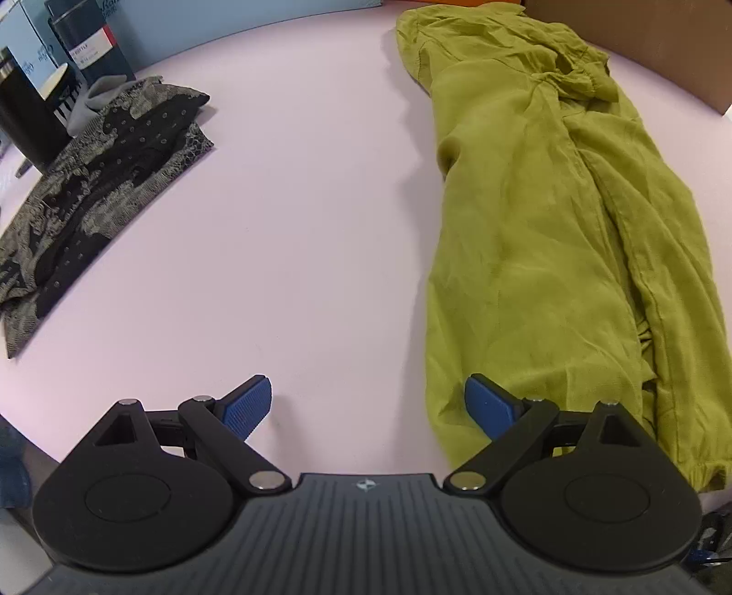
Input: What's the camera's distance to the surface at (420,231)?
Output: 19.8 centimeters.
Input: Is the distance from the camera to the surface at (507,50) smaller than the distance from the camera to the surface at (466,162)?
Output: No.
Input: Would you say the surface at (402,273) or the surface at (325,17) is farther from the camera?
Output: The surface at (325,17).
